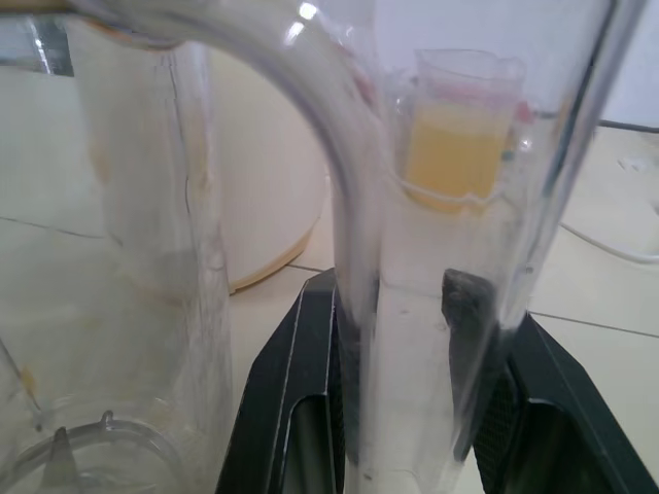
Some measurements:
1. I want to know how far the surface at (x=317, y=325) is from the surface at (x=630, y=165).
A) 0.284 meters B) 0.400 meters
B) 0.400 meters
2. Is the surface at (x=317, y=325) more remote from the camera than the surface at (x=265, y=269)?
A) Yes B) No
B) No
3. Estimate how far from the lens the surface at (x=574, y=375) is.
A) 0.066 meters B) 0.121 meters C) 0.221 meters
A) 0.066 meters
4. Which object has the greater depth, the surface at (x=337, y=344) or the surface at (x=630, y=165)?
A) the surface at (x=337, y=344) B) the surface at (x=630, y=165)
B) the surface at (x=630, y=165)
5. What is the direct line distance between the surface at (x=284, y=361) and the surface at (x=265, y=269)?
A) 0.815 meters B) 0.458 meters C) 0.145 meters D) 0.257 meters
C) 0.145 meters
